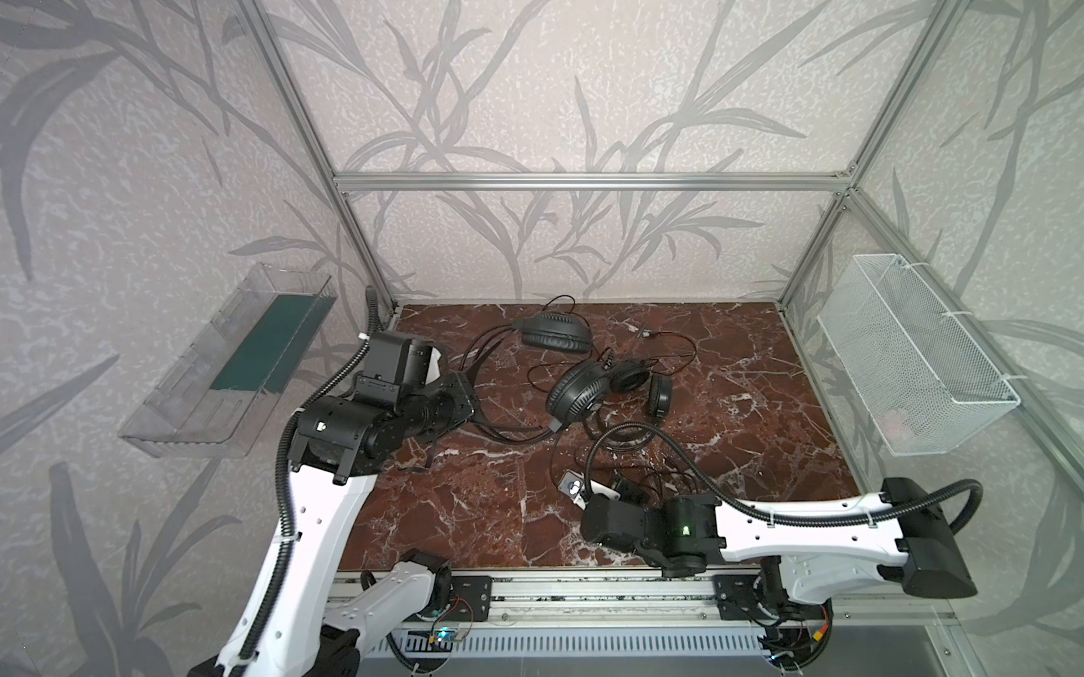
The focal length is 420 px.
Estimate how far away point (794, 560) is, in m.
0.626
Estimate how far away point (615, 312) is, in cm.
121.5
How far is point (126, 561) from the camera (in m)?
0.535
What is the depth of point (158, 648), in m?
0.578
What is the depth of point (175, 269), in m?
0.603
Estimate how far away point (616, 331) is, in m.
1.173
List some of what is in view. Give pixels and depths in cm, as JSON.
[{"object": "aluminium frame crossbar", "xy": [342, 181], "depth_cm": 95.7}, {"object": "small headphones black cable", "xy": [646, 334], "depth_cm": 115.1}, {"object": "white wire mesh basket", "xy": [916, 397], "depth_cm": 79.0}]
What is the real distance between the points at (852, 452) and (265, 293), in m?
1.306
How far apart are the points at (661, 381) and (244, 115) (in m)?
0.945
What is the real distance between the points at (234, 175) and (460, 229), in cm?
47.3
